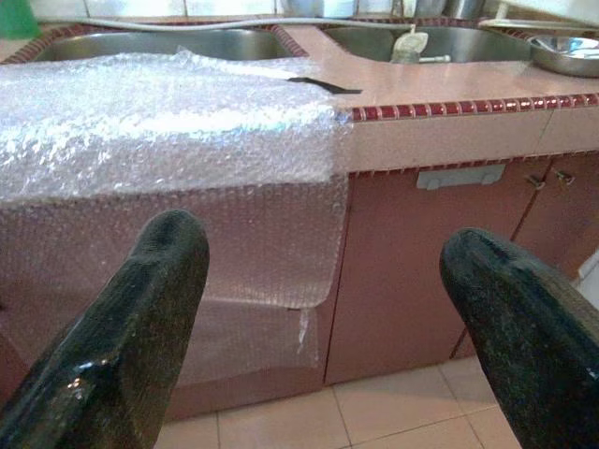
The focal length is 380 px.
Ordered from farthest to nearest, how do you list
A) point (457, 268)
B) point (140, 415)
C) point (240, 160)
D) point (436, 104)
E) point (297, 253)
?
point (297, 253)
point (436, 104)
point (240, 160)
point (457, 268)
point (140, 415)

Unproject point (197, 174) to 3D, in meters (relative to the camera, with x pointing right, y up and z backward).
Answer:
(-0.103, 0.048, -0.372)

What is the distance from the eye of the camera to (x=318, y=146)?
0.392m

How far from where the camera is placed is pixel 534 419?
6.8cm

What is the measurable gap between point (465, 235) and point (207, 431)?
938mm

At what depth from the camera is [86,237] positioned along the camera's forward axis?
1.342ft

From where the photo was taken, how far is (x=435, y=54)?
885 mm

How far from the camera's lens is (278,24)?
29.71 inches

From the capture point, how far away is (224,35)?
761mm

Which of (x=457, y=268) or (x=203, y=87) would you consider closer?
(x=457, y=268)

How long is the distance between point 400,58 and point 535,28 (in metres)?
0.272

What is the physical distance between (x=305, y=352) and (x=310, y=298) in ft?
0.716

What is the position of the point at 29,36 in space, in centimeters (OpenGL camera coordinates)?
(-45.1, 31.0, -62.4)

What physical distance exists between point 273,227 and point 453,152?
0.774 feet

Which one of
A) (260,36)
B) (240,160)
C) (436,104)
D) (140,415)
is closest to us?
(140,415)

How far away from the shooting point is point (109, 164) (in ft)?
1.142

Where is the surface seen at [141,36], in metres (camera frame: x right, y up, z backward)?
(-0.311, 0.366, -0.732)

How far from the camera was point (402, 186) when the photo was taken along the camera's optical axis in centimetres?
54.9

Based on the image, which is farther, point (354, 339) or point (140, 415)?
point (354, 339)

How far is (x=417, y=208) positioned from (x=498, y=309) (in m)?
0.527

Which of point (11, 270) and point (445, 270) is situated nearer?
point (445, 270)

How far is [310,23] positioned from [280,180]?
1.698ft

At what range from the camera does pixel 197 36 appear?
0.754m
